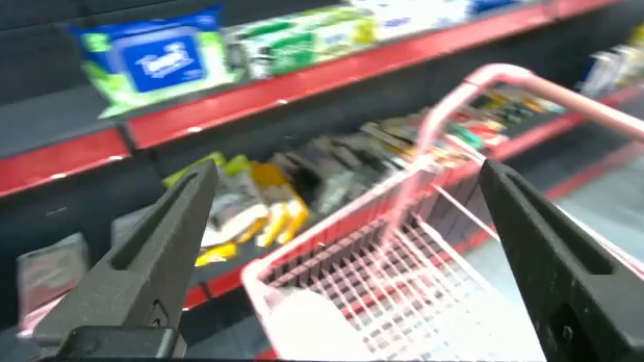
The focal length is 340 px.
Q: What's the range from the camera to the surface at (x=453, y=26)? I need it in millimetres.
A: Approximately 649 millimetres.
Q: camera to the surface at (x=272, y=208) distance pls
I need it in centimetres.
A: 81.1 centimetres, roughly.
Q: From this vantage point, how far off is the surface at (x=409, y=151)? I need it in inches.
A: It's 38.3 inches away.
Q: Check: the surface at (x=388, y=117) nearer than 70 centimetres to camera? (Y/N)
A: N.
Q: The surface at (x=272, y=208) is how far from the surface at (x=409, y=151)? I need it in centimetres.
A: About 42.5 centimetres.
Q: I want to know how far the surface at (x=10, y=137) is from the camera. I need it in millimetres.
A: Roughly 446 millimetres from the viewpoint.
